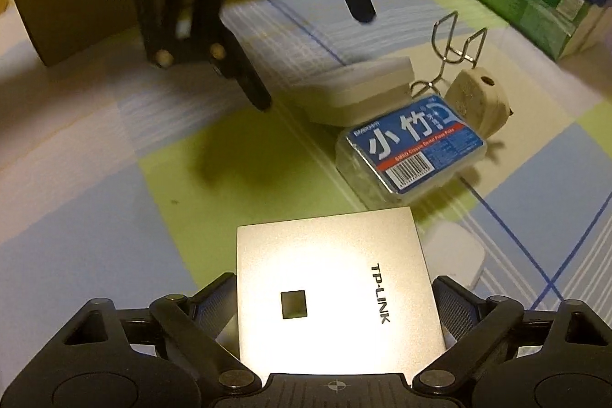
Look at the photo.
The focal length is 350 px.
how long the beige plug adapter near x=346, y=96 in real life about 68 mm
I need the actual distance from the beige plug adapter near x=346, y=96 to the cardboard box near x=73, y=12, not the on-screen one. about 275 mm
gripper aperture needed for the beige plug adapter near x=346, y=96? about 33 mm
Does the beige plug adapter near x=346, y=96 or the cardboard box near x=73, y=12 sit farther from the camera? the cardboard box
